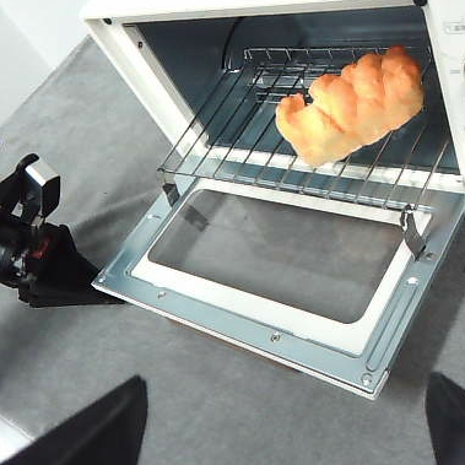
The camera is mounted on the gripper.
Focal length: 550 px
Prompt: Can you confirm whether the bread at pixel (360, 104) is narrower than 7 cm?
(A) No
(B) Yes
Response: B

Prompt: What camera-frame translation would place the oven at pixel (304, 264) exactly where the bread at pixel (360, 104) is (left/right, up/down, forward/back)?
(A) right 3.5 cm, up 11.1 cm, back 9.1 cm
(B) right 3.5 cm, down 11.1 cm, back 9.1 cm
(C) left 3.5 cm, up 11.1 cm, back 9.1 cm
(D) left 3.5 cm, down 11.1 cm, back 9.1 cm
Response: A

